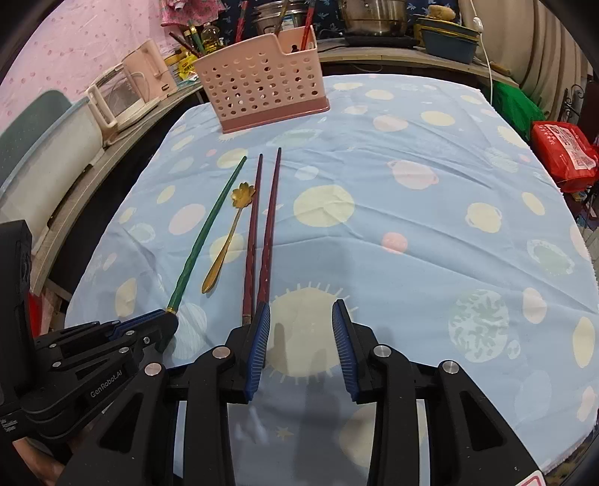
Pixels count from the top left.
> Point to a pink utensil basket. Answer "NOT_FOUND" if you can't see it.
x=261, y=84
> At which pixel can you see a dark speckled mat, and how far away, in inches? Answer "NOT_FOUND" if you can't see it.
NOT_FOUND
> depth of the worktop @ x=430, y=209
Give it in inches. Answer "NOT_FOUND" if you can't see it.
7
